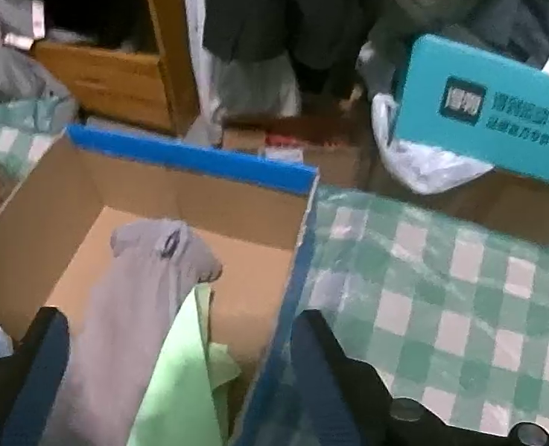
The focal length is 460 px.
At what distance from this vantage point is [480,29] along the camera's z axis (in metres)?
0.500

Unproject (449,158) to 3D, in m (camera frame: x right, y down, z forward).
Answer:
(0.224, -0.077, 0.550)

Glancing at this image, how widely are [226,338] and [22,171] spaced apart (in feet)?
1.019

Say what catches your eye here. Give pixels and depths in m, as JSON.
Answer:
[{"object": "grey garment", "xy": [124, 341], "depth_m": 0.304}, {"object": "green cloth", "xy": [179, 423], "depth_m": 0.260}]

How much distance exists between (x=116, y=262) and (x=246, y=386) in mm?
143

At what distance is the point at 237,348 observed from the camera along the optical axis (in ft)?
1.194

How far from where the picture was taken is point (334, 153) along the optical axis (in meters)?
0.773

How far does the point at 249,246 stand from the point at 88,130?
0.177 metres

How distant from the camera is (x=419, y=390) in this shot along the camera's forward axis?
0.347 metres

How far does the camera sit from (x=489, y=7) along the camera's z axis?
1.556 ft

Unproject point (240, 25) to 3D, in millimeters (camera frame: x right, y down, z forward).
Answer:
(-37, -263, 575)

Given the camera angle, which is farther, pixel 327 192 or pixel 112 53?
pixel 112 53

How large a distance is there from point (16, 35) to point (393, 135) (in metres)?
0.848

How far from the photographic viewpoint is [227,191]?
0.366 meters

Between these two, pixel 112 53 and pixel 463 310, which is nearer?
pixel 463 310

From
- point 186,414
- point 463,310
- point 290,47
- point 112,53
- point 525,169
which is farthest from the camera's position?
point 112,53

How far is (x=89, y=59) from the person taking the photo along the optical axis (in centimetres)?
87.2

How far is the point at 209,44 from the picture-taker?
614mm
